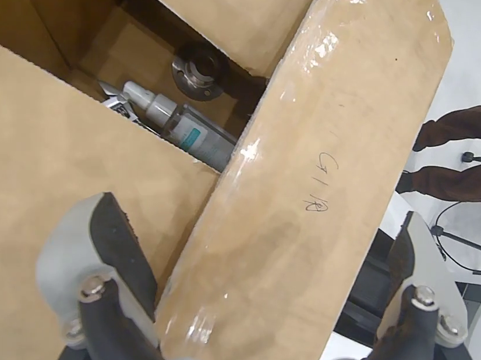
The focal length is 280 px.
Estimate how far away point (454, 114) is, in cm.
112.5
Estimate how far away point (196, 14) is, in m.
0.164
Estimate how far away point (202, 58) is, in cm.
27.9
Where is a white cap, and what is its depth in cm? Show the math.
Pixel: (159, 109)
Edges: (124, 84), (170, 116)
Size in the image = √((170 − 124)² + (116 − 84)²) = 56 px
Actual size ≈ 4.8 cm
Distance = focal length × actual size / size in the image = 280 × 4.8 / 56 = 24.0 cm
